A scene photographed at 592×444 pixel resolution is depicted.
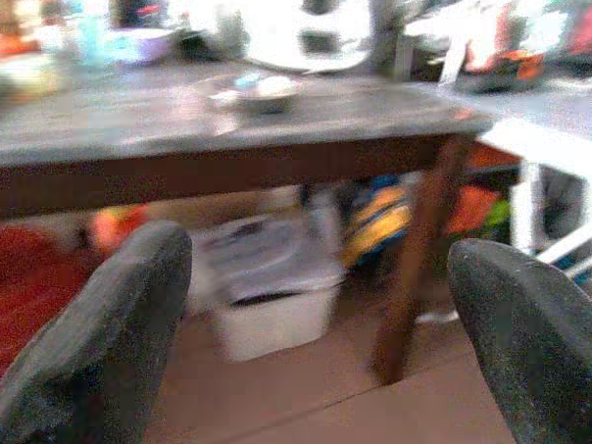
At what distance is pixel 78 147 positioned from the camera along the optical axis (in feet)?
1.405

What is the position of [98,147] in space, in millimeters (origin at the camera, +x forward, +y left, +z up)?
(436, 218, 82)

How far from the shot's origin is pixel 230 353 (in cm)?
104.2

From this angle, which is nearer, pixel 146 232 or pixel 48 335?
pixel 48 335

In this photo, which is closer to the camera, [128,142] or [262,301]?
[128,142]

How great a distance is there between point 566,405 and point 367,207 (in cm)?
108.6

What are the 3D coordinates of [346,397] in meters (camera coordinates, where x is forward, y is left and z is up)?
(0.983, -0.126, -0.436)

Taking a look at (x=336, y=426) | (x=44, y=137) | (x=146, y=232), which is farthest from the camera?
(x=336, y=426)

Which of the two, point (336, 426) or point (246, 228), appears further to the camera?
point (246, 228)

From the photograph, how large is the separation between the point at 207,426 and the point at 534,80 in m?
1.139

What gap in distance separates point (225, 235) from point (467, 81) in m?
0.694

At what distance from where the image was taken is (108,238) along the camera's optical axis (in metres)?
1.030

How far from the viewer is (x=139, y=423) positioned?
72 mm

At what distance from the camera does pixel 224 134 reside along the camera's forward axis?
1.612 ft

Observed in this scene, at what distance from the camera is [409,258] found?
0.834 m

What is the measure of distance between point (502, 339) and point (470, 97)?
2.914 ft

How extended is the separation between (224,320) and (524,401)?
3.089 ft

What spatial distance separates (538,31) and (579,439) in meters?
1.221

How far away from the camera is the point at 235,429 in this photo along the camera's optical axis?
0.892 metres

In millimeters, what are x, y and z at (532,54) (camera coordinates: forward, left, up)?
(950, -573, 406)

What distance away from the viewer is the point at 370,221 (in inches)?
43.30

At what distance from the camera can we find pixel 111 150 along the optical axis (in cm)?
44.1

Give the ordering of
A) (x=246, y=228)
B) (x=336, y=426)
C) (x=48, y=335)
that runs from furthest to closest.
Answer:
(x=246, y=228) > (x=336, y=426) > (x=48, y=335)
